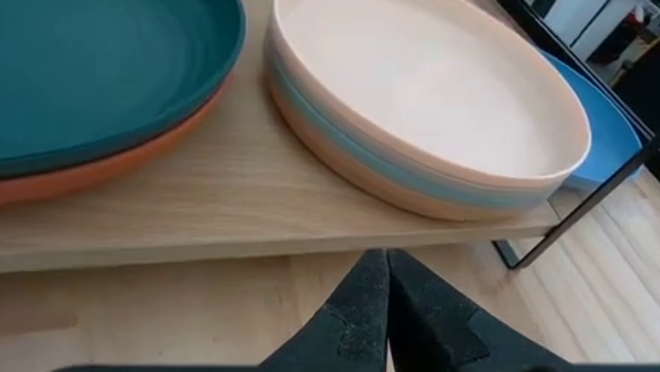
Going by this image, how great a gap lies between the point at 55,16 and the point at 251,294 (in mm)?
156

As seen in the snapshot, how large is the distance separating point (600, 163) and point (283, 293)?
30.6cm

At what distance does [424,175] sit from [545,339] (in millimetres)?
137

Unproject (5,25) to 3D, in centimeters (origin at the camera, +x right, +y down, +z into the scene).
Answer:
(-14.0, -6.9, 20.5)

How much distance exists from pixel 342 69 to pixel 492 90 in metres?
0.100

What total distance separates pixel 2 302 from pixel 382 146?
0.157 metres

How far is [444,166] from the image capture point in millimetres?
190

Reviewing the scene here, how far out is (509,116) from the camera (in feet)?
0.898

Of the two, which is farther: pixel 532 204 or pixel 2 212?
pixel 532 204

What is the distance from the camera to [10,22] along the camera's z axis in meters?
0.207

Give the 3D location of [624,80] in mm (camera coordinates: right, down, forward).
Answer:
(1486, -534, 2292)

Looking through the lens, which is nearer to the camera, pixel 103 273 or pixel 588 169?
pixel 103 273

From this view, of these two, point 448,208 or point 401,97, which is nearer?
point 448,208

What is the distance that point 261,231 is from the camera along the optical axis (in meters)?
0.192

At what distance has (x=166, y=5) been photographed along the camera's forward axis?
23.7cm

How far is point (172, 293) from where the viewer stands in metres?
0.204

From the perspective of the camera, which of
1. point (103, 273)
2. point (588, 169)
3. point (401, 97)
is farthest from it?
point (588, 169)

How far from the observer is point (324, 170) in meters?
0.221

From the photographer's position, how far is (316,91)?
0.196 metres

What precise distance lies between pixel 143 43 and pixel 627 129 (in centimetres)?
40.4

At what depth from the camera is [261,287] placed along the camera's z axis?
0.721 ft

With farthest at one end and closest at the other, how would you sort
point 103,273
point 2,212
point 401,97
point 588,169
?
point 588,169, point 401,97, point 103,273, point 2,212

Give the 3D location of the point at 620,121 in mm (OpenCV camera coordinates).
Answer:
(268, -59, 420)
